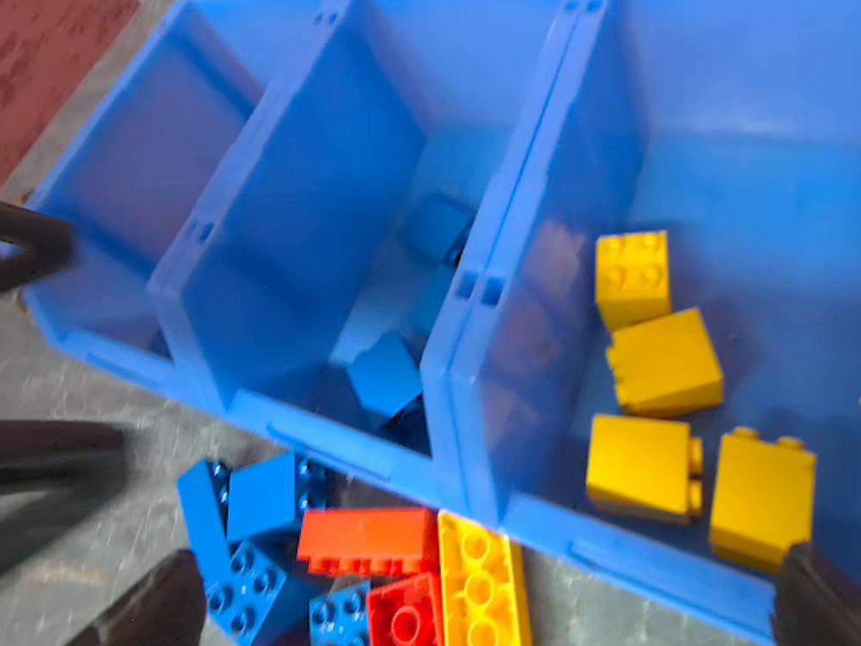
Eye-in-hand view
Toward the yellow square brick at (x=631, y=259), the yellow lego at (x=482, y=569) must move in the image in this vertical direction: up.
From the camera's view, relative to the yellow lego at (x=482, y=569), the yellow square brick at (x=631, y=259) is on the right.
